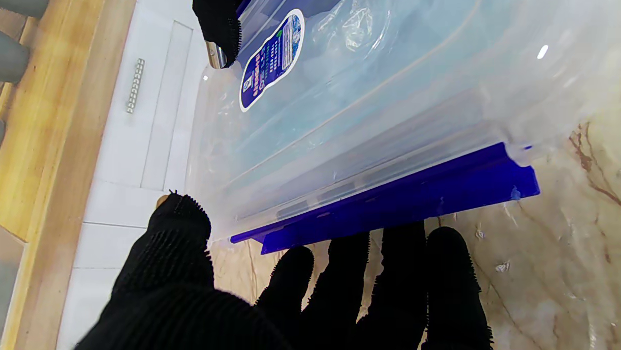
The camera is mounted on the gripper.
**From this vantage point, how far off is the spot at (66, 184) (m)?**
0.297 meters

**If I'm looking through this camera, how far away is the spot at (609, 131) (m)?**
0.105 meters

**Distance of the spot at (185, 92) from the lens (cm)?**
40.4 centimeters

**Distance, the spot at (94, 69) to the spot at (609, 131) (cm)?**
45.3 centimeters

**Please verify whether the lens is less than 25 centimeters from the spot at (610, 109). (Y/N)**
Y

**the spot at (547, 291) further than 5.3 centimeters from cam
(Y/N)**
Y

